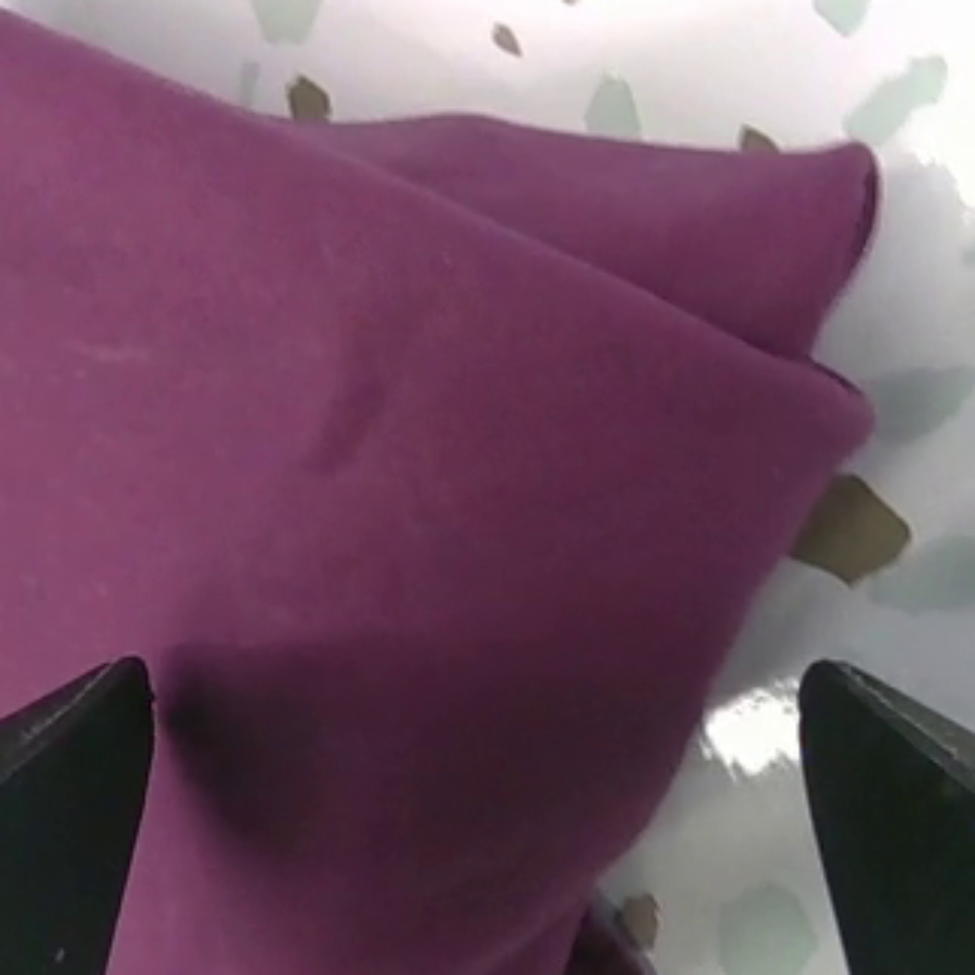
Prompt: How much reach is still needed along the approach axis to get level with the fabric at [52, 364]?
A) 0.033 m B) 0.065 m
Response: A) 0.033 m

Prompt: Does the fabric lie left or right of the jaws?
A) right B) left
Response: B) left

